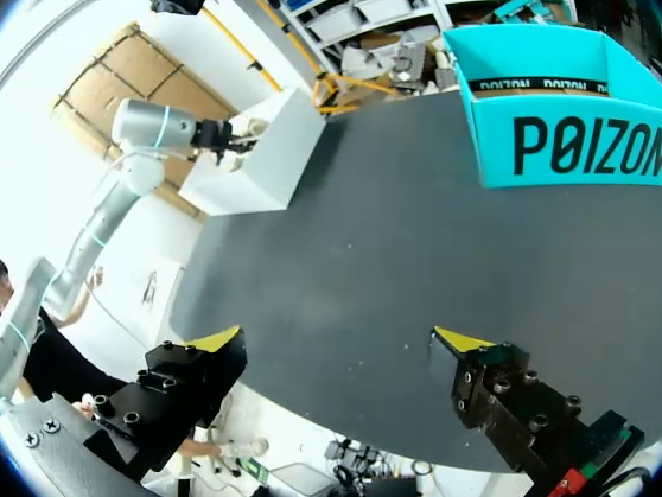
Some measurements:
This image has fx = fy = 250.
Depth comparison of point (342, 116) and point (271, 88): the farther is point (271, 88).
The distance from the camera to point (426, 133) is 42.8 cm.
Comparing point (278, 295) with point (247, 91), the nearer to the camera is point (278, 295).
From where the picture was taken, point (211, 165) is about 72.3 cm away.
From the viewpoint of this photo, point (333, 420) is 28.8 cm away.
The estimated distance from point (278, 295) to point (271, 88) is 209.6 cm.
